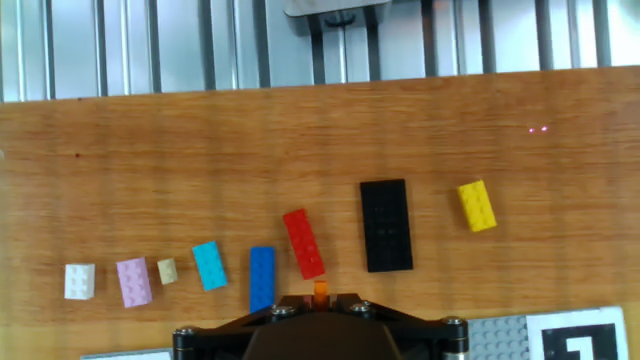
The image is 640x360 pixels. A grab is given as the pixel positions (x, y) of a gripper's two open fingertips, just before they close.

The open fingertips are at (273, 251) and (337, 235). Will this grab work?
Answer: Yes

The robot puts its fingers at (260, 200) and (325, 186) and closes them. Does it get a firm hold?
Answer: No

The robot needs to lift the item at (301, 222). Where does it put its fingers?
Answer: [[279, 251], [330, 234]]

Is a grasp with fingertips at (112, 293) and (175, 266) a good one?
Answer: No

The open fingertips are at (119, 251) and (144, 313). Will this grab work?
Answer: Yes

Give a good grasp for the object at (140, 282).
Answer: [[123, 240], [152, 319]]

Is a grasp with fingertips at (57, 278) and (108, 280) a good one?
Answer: Yes

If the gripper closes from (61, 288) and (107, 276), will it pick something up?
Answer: Yes

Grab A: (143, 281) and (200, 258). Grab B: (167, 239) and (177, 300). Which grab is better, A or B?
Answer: B

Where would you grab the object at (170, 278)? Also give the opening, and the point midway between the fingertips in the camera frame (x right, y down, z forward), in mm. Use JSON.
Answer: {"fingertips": [[166, 232], [174, 308]], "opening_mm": 55, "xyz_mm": [-111, 60, 326]}

